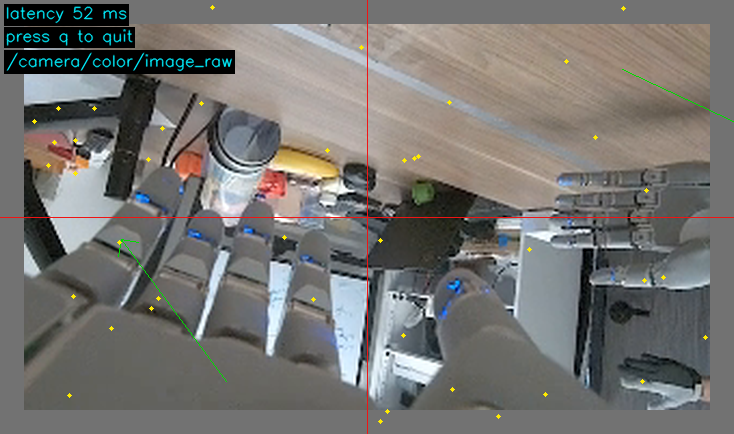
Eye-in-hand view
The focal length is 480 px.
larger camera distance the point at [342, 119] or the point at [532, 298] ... The point at [532, 298].
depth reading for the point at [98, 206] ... 2.093 metres.
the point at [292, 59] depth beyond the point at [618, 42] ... 0.103 metres.
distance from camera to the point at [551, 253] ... 2.259 metres.
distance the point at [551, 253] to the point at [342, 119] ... 1.807 metres.
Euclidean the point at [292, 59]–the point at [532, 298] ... 1.861 metres.
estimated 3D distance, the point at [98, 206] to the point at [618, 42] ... 2.203 metres.
